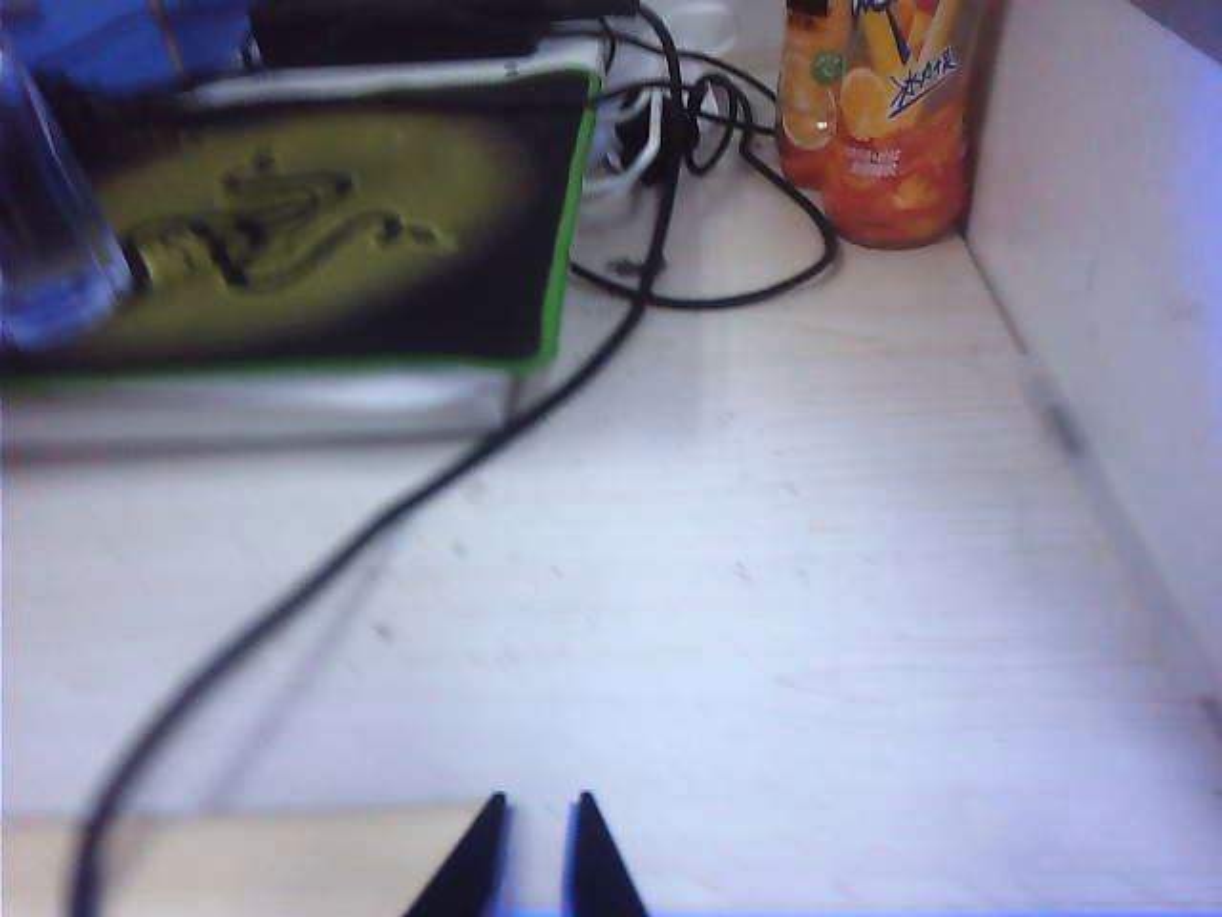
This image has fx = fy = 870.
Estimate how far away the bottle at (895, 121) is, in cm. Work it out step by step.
Actual span ≈ 5.3 cm
Opposite edges: (839, 117), (963, 126)
Apparent span = √((963 - 839)² + (126 - 117)²) = 124 px
Distance = focal length · actual span / apparent span = 870 · 5.3 / 124 = 37.2 cm
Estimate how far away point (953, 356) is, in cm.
34.8
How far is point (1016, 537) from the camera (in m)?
0.28
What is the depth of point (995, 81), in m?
0.37
